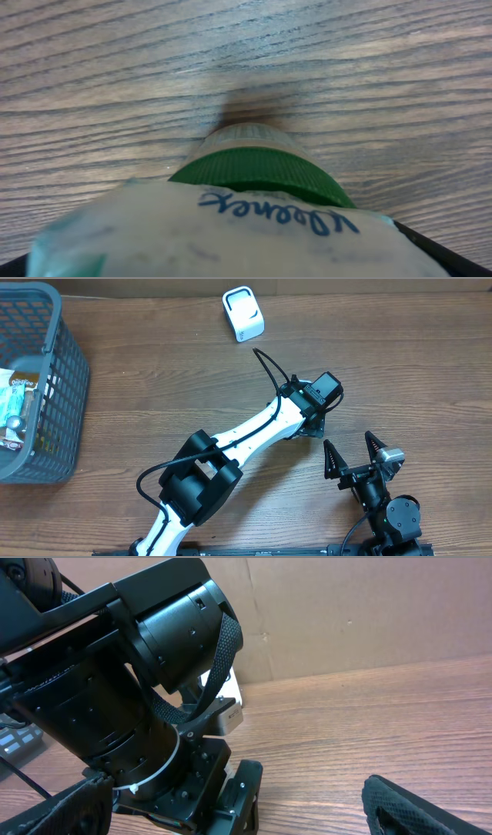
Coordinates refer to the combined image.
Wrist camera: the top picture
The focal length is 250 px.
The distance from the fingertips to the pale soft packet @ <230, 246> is 4.6 cm.
